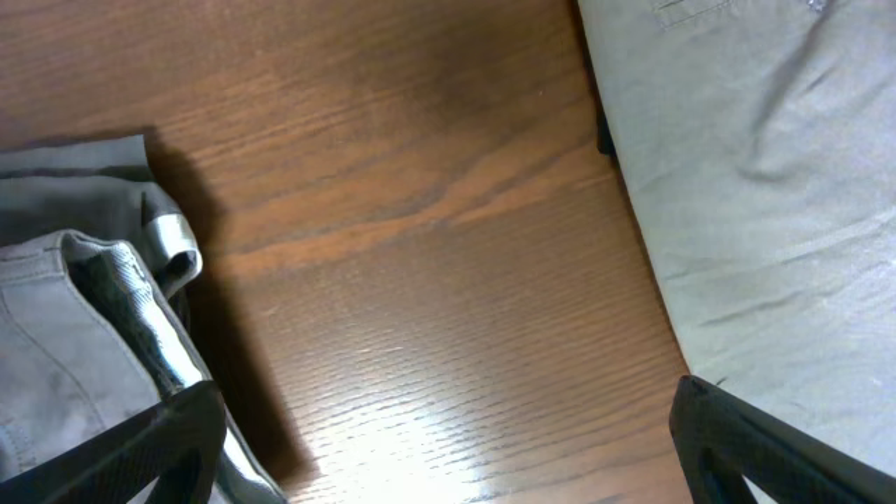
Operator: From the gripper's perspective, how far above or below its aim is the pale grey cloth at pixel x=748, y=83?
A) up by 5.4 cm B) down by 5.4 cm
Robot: A)
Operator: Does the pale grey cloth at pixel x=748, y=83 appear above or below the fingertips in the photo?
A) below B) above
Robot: B)
